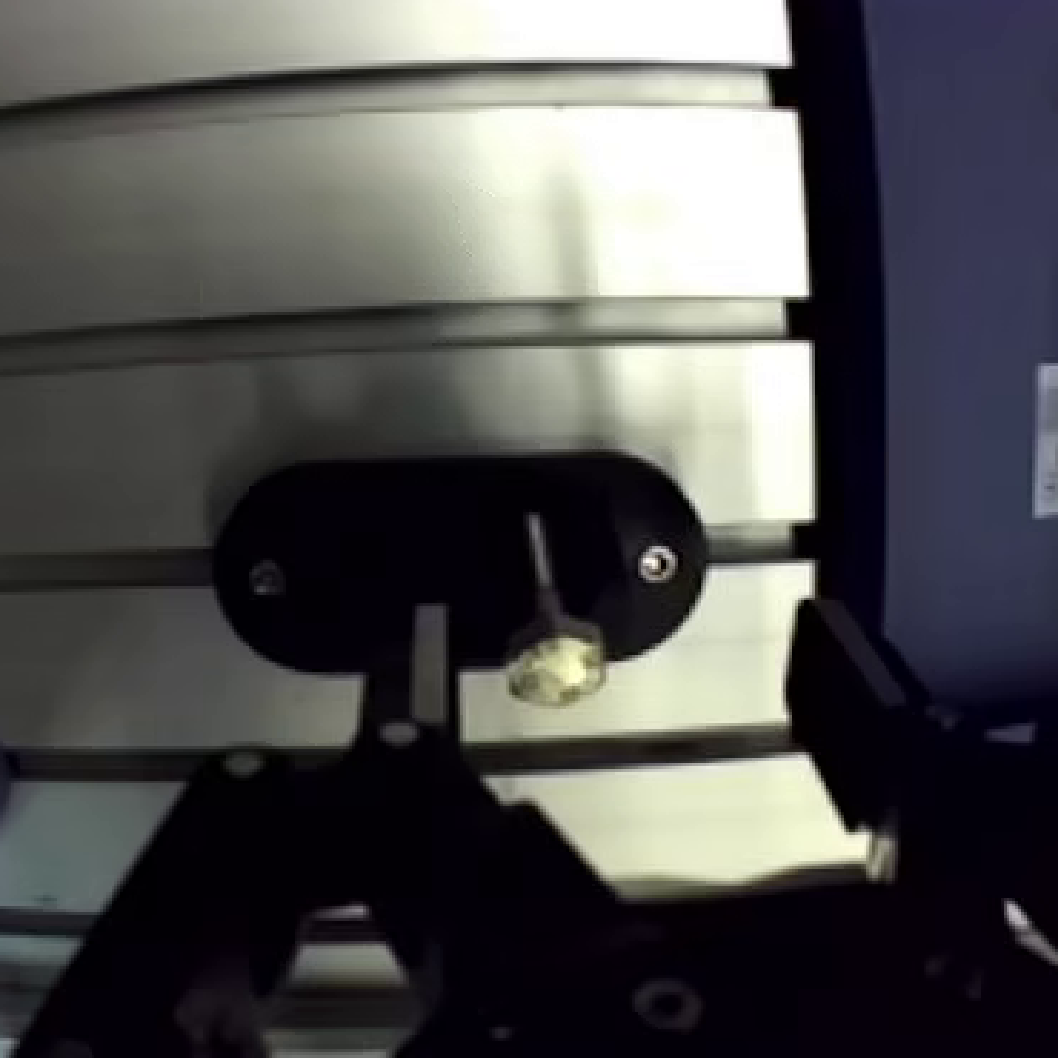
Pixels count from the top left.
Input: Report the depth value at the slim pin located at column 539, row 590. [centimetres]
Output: I'd estimate 21 cm.
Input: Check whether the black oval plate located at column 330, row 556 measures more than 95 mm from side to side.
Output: No
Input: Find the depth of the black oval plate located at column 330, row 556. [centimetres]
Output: I'd estimate 23 cm.
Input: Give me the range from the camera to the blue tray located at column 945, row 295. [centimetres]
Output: That's 21 cm.
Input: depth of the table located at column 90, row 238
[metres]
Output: Its depth is about 0.22 m.
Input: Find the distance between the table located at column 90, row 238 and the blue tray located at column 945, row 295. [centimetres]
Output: About 18 cm, straight-line.
